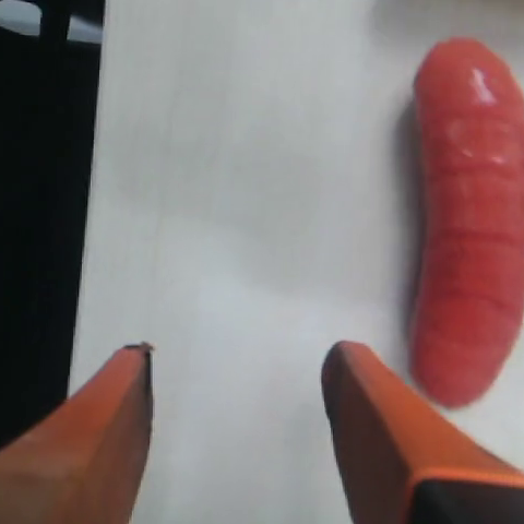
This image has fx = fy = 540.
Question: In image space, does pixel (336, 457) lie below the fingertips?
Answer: yes

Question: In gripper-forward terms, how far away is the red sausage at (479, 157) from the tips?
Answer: 0.036 metres

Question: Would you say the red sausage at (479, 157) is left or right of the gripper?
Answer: right

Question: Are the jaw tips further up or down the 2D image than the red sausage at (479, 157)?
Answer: down

